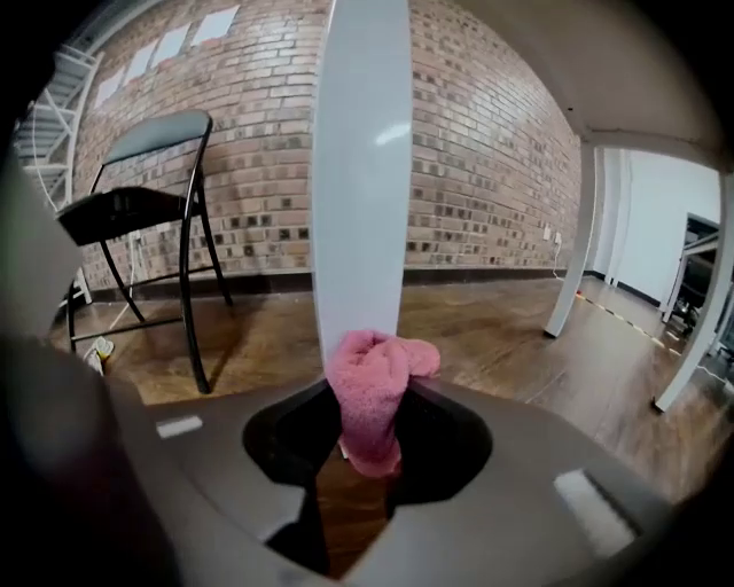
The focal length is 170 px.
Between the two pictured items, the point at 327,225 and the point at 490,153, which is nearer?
the point at 327,225

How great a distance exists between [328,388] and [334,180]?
0.385 ft

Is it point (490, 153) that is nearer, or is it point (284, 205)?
point (284, 205)

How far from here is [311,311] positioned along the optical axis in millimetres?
598

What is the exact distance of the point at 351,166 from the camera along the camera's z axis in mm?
87

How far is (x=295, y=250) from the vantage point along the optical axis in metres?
0.675

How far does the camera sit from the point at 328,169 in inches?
3.57

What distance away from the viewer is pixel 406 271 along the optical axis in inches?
32.53

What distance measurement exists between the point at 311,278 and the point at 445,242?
0.670 metres

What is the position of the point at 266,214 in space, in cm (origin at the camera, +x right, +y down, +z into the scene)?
(-42.2, -29.5, 59.4)

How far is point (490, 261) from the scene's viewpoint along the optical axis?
94.7 centimetres

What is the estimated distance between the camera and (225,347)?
1.251ft

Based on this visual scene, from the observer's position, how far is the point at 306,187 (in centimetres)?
59.6

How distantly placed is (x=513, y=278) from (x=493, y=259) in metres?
0.299

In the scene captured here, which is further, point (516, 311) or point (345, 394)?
point (516, 311)

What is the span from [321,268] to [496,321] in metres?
0.697

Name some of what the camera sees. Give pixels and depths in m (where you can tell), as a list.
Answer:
- pink terry cloth (373, 391): 0.079 m
- brick wall (482, 150): 0.677 m
- black folding chair (139, 173)
- white corner leg (361, 173): 0.082 m

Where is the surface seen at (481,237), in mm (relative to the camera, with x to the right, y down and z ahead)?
(611, -290, 868)
